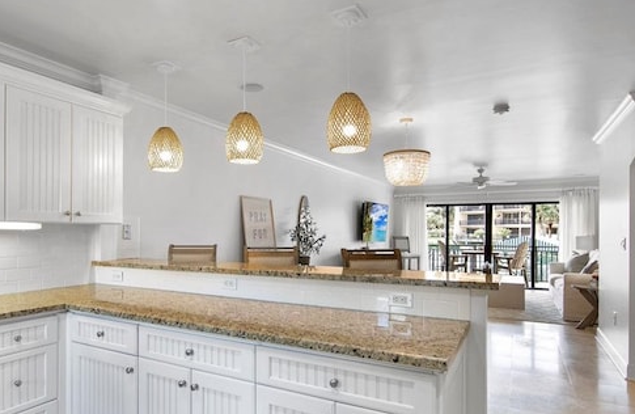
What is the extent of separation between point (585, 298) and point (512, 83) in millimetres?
3910

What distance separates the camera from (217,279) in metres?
2.59

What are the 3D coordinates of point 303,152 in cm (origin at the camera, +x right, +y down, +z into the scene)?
(-22, -76, 611)

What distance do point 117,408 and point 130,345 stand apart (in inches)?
13.9

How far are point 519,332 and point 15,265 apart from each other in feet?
18.3

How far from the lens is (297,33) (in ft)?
8.43

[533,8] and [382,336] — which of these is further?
[533,8]

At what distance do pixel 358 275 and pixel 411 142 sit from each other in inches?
144

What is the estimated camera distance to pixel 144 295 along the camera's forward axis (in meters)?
2.57

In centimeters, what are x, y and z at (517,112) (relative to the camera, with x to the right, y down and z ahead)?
(189, -90, 430)

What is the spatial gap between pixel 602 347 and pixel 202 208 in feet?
15.2

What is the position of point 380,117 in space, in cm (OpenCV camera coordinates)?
(61, -89, 440)

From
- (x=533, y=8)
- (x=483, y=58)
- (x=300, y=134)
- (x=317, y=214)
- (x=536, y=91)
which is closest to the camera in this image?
(x=533, y=8)

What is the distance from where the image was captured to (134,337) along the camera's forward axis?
205 centimetres

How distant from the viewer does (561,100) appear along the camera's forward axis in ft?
12.9

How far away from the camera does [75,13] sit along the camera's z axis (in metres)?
2.28

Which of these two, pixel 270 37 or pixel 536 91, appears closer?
pixel 270 37

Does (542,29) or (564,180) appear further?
(564,180)

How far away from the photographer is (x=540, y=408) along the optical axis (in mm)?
3265

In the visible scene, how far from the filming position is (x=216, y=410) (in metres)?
1.80

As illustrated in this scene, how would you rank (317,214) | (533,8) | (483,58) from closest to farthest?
(533,8), (483,58), (317,214)

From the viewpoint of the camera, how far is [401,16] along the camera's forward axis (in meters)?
2.40

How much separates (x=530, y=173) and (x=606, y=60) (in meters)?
5.77
